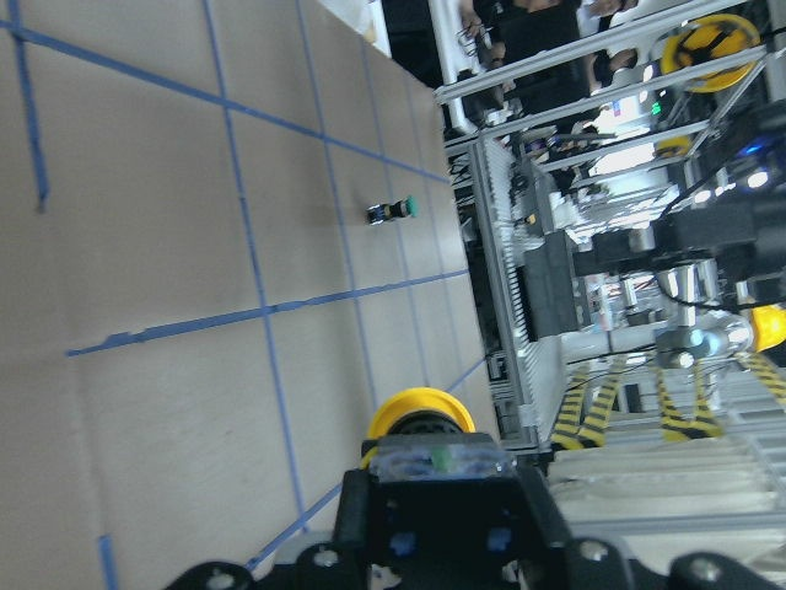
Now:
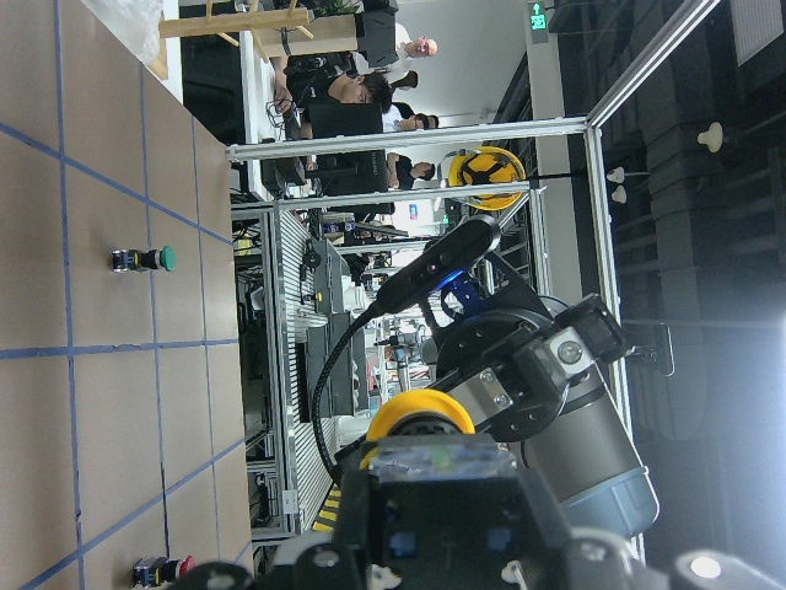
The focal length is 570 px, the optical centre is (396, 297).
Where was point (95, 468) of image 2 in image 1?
[383, 385]
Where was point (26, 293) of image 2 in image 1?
[321, 252]
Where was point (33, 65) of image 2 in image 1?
[294, 66]
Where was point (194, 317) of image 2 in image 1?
[432, 255]
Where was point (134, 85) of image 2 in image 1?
[359, 57]
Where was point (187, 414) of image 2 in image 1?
[438, 339]
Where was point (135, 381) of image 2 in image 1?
[398, 314]
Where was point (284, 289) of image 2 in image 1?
[497, 217]
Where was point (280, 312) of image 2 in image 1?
[497, 240]
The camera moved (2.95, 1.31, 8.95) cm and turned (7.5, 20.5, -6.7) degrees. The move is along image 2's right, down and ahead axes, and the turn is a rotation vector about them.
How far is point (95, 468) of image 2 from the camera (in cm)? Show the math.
In image 1: (383, 385)
Lens distortion: small
Without the rotation = (383, 385) rotated by (-7.5, -20.5, 6.7) degrees = (148, 459)
Shift in x = 148 - 95 = 53 px
Pixels from centre = 148 - 396 = -248 px
Depth = (focal length × move right - pixels from centre × move ahead) / shift = (570 × 2.95 - (-248) × 8.95) / 53 = (1681.5 - (-2219.6)) / 53 = 3901.1 / 53 = 73.6 cm
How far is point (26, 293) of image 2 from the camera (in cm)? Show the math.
In image 1: (321, 252)
Lens distortion: small
Without the rotation = (321, 252) rotated by (-7.5, -20.5, 6.7) degrees = (96, 304)
Shift in x = 96 - 26 = 70 px
Pixels from centre = 96 - 396 = -300 px
Depth = (focal length × move right - pixels from centre × move ahead) / shift = (570 × 2.95 - (-300) × 8.95) / 70 = (1681.5 - (-2685)) / 70 = 4366.5 / 70 = 62.4 cm
